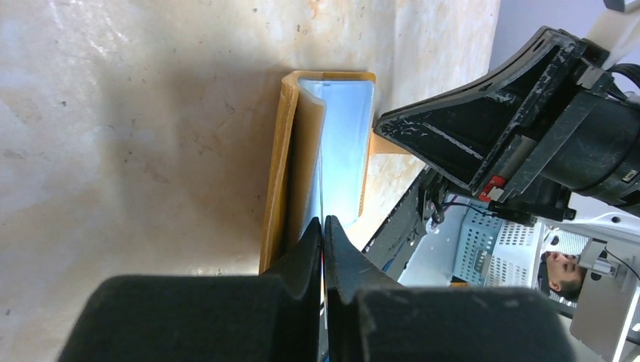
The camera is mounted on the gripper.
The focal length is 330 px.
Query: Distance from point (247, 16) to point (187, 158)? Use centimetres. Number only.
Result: 6.1
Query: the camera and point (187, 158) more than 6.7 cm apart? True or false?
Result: true
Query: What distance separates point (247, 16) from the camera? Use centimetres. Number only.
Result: 12.8
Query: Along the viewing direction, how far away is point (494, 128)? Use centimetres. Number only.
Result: 20.4
